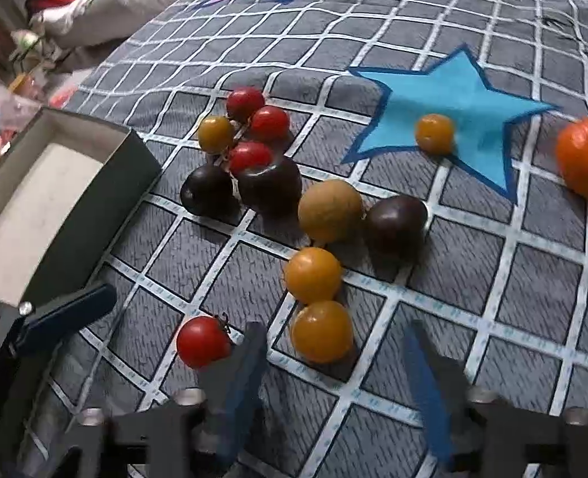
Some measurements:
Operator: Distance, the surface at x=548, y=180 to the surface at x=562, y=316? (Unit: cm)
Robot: 6.9 centimeters
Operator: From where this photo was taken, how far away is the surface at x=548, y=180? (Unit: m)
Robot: 0.133 meters
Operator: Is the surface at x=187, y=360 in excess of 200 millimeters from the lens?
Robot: No
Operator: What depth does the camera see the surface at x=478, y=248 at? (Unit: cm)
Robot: 12.9 centimeters
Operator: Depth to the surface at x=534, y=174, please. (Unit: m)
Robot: 0.137 meters
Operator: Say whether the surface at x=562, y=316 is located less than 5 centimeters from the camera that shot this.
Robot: No
